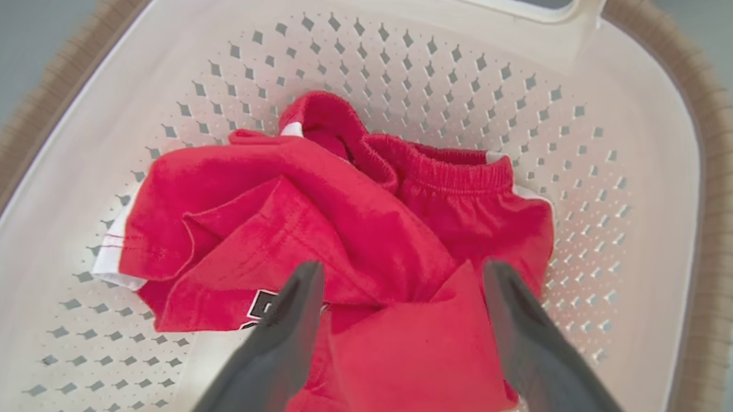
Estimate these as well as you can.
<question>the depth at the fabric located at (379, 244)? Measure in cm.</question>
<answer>17.6 centimeters</answer>
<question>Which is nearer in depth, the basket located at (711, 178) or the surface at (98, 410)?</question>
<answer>The basket located at (711, 178)</answer>
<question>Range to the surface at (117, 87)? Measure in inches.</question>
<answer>6.7 inches</answer>
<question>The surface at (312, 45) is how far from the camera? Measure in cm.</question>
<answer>20.4 centimeters</answer>
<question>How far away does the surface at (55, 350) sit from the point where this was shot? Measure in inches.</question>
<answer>7.2 inches</answer>
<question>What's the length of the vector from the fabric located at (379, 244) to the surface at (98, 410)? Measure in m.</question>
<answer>0.166 meters</answer>
